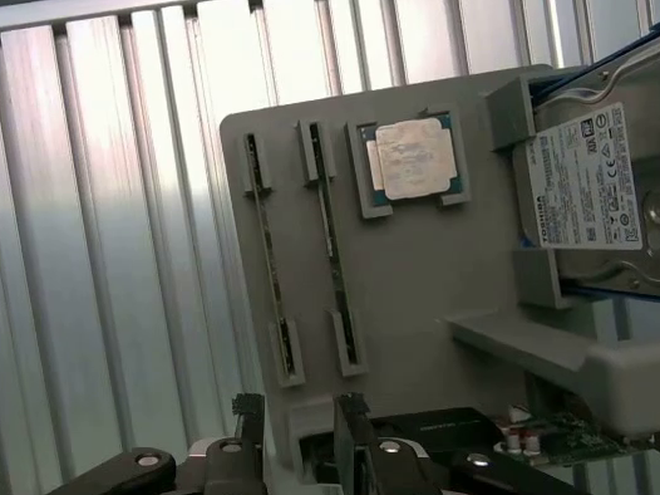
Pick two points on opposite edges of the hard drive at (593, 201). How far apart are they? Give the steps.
Physical size ≈ 10.4 cm
Edges: (593, 67), (593, 288)
Size in pixels = 288 − 67 = 221 px
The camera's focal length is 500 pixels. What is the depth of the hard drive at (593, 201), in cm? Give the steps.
Depth = focal length × physical size / size in pixels = 500 × 10.4 / 221 = 23.5 cm
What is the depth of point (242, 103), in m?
0.298
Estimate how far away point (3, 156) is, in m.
0.295
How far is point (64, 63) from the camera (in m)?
0.297
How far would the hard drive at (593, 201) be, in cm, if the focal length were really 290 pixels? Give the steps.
Depth = focal length × physical size / size in pixels = 290 × 10.4 / 221 = 13.6 cm
